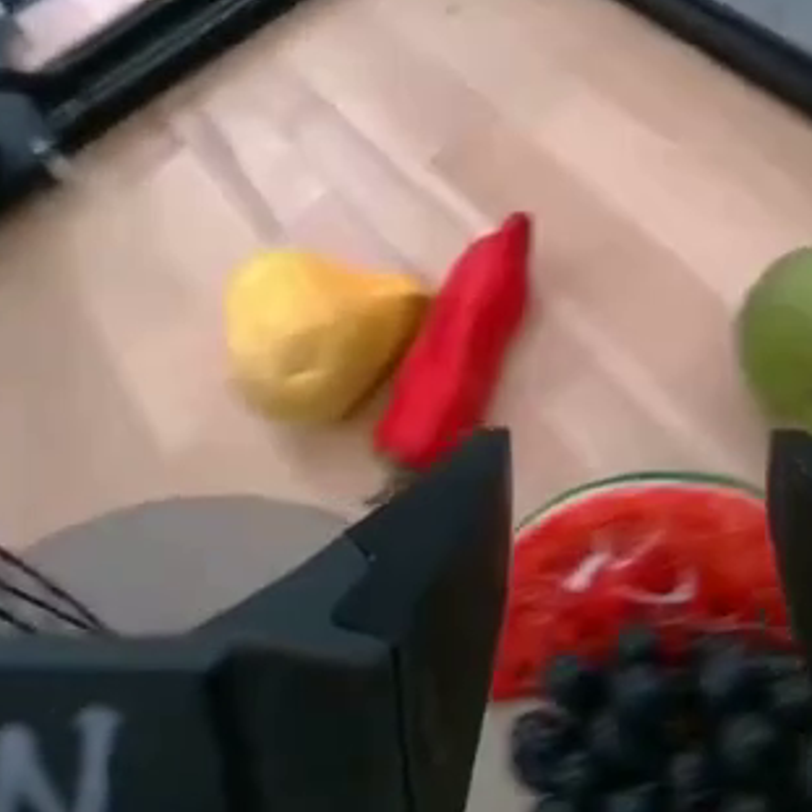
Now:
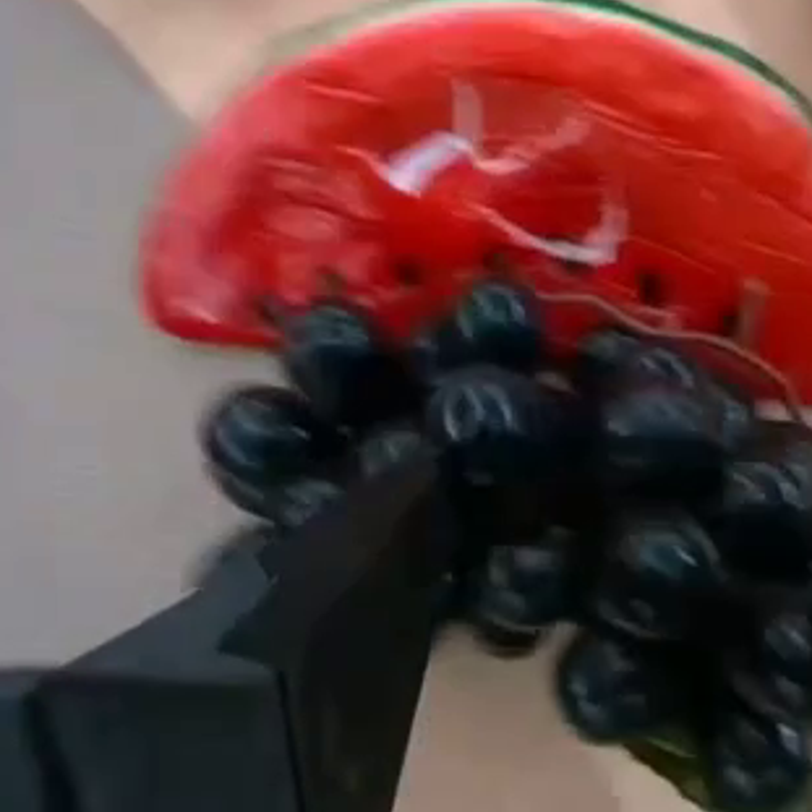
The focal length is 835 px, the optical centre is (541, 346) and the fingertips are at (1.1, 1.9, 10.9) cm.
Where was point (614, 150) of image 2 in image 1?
[676, 542]
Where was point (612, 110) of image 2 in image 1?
[669, 524]
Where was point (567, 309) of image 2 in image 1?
[677, 628]
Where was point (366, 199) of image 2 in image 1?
[561, 599]
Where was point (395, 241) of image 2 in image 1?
[581, 616]
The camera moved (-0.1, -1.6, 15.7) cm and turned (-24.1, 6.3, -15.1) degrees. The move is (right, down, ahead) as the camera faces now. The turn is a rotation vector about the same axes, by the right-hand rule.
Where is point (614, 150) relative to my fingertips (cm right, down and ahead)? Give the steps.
Match in image 1: (676, 542)
Lens distortion: too large to triangulate
Estimated depth ≈ 15.1 cm
Right of the camera = (x - centre x) * depth / focal length = (614 - 541) * 15.1 / 835 = 1.3 cm
Down from the camera = (y - centre y) * depth / focal length = (150 - 346) * 15.1 / 835 = -3.5 cm
From the fingertips = (right, down, depth) - fingertips = (1.3, -3.5, 15.1) - (1.1, 1.9, 10.9) = (0.2, -5.4, 4.2) cm
If I closed now, would that point be between the fingertips? no
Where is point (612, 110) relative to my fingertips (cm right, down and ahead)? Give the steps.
Match in image 1: (669, 524)
Lens distortion: small
Without the rotation = (669, 524) rotated by (24.1, -6.3, 15.1) degrees = (572, 186)
Parallax in y = 186 - 110 = 76 px
Pixels from centre = 186 - 346 = -160 px
Depth = (focal length * move down - pixels from centre * move ahead) / parallax = (835 * (-1.6) - (-160) * 15.7) / 76 = (-1336 - (-2512)) / 76 = 1176 / 76 = 15.5 cm
Right of the camera = (x - centre x) * depth / focal length = (612 - 541) * 15.5 / 835 = 1.3 cm
Down from the camera = (y - centre y) * depth / focal length = (110 - 346) * 15.5 / 835 = -4.4 cm
From the fingertips = (right, down, depth) - fingertips = (1.3, -4.4, 15.5) - (1.1, 1.9, 10.9) = (0.2, -6.3, 4.6) cm
If I closed now, would that point be between the fingertips? no
